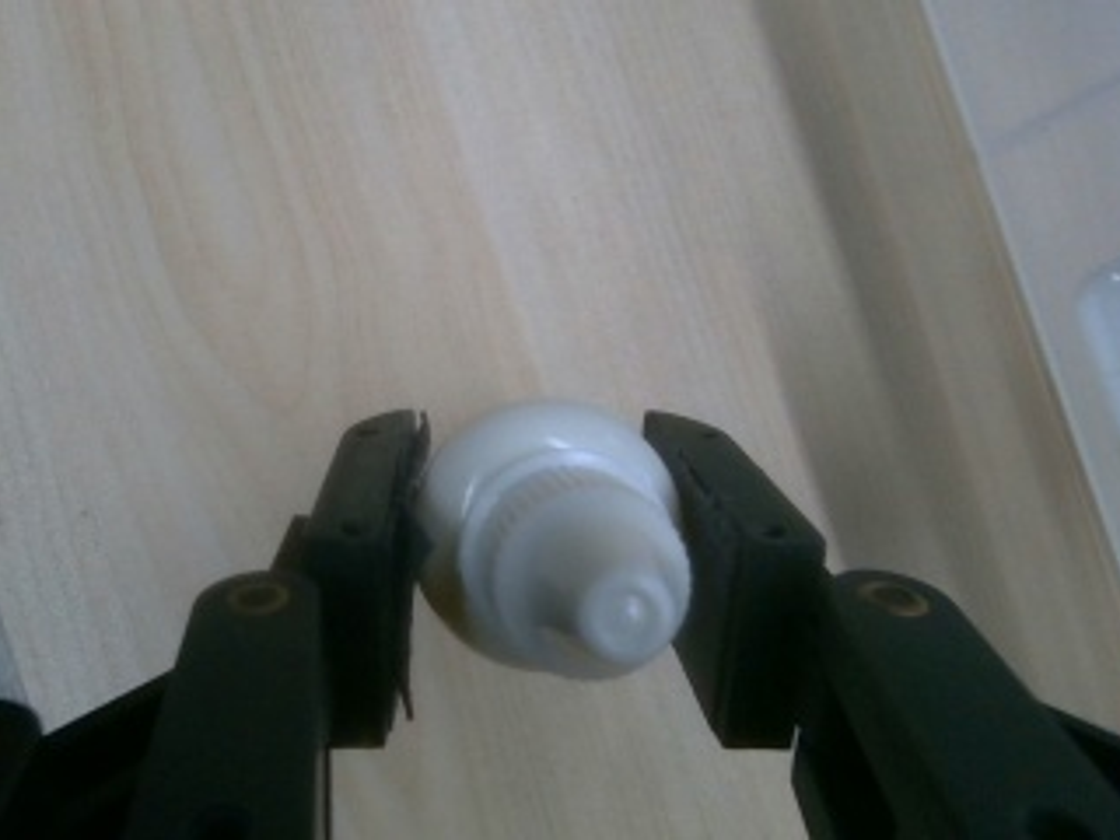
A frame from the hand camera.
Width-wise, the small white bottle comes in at 2.8 cm.
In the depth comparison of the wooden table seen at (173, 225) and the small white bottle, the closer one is the small white bottle.
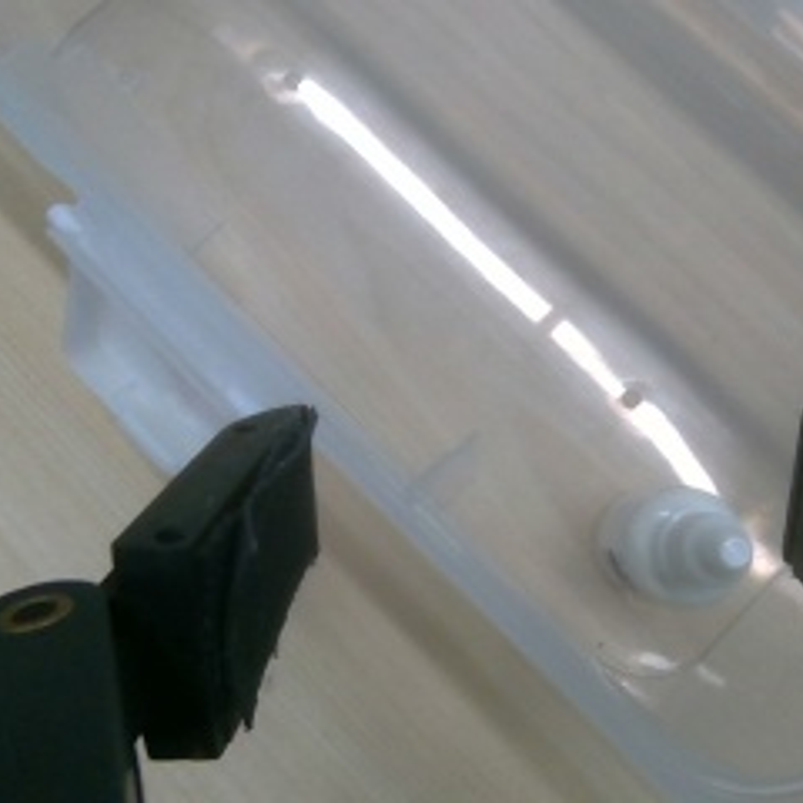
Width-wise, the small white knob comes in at 4.1 cm.
